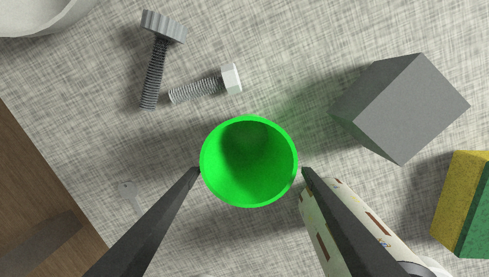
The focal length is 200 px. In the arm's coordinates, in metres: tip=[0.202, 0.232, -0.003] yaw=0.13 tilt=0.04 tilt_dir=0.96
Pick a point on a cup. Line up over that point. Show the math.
Cup: pixel (248, 161)
Going straight down, the gripper lands at: (249, 143)
Error right in the picture ≈ -0.001 m
Error up in the picture ≈ -0.015 m
Picture right, in the arm's axes = (cos(yaw), sin(yaw)) = (cos(0.13), sin(0.13)) = (0.992, 0.130)
Picture up, in the arm's axes = (-sin(yaw), cos(yaw)) = (-0.130, 0.992)
Move = error right · picture right + error up · picture up = -0.001 · (0.992, 0.130) + (-0.015) · (-0.130, 0.992) = (0.001, -0.015) m
Goal = tip + move = (0.202, 0.232) + (0.001, -0.015) = (0.203, 0.217) m
Distance to move = √(0.001² + (-0.015)²) = 0.015 m
Lined up to begin with (within 0.02 m)? 0.015 < 0.02, so yes
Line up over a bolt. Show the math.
Bolt: pixel (209, 85)
Going straight down, the gripper lands at: (249, 143)
Error right in the picture ≈ -0.039 m
Error up in the picture ≈ 0.064 m
Picture right, in the arm's axes = (cos(yaw), sin(yaw)) = (cos(0.13), sin(0.13)) = (0.992, 0.130)
Picture up, in the arm's axes = (-sin(yaw), cos(yaw)) = (-0.130, 0.992)
Move = error right · picture right + error up · picture up = -0.039 · (0.992, 0.130) + 0.064 · (-0.130, 0.992) = (-0.047, 0.058) m
Goal = tip + move = (0.202, 0.232) + (-0.047, 0.058) = (0.155, 0.290) m
Distance to move = √((-0.047)² + 0.058²) = 0.075 m
Lined up to begin with (within 0.02 m)? 0.075 ≥ 0.02, so no
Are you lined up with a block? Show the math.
Block: pixel (398, 107)
Going straight down, the gripper lands at: (249, 143)
Error right in the picture ≈ 0.118 m
Error up in the picture ≈ 0.044 m
Picture right, in the arm's axes = (cos(yaw), sin(yaw)) = (cos(0.13), sin(0.13)) = (0.992, 0.130)
Picture up, in the arm's axes = (-sin(yaw), cos(yaw)) = (-0.130, 0.992)
Move = error right · picture right + error up · picture up = 0.118 · (0.992, 0.130) + 0.044 · (-0.130, 0.992) = (0.111, 0.059) m
Goal = tip + move = (0.202, 0.232) + (0.111, 0.059) = (0.313, 0.291) m
Distance to move = √(0.111² + 0.059²) = 0.126 m
Lined up (within 0.02 m)? 0.126 ≥ 0.02, so no
